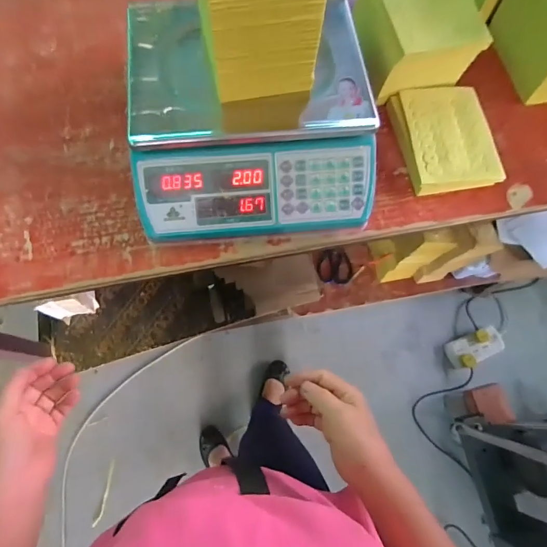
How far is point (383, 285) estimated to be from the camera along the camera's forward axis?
1.040 m

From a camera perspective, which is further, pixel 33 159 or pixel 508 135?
pixel 508 135

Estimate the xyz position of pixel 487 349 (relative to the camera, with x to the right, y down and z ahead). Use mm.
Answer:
(757, 272, 1360)

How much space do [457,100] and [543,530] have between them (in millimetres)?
1004

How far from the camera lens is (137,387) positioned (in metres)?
1.237

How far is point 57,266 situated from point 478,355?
137.1 cm

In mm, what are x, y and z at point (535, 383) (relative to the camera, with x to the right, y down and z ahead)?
(924, 391, 1368)

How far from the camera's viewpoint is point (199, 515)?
10.73 inches

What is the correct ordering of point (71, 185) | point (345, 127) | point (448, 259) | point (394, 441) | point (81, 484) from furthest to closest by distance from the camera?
1. point (394, 441)
2. point (81, 484)
3. point (448, 259)
4. point (71, 185)
5. point (345, 127)

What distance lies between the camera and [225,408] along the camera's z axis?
47.12 inches

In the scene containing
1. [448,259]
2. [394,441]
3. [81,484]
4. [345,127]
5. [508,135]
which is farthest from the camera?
[394,441]

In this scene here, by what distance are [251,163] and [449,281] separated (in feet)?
2.722

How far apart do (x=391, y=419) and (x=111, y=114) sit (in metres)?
1.231

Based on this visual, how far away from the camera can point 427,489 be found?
1211 mm

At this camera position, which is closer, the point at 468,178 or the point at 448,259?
the point at 468,178

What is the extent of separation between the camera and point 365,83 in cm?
45.9

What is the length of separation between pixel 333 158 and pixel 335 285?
2.021ft

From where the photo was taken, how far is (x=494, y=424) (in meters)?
1.101

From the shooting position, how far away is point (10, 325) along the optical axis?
122.5 centimetres

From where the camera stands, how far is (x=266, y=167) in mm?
445

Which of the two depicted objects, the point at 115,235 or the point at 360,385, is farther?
the point at 360,385

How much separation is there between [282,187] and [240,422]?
95.4cm

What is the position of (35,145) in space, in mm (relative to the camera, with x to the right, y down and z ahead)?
(-345, -185, 503)
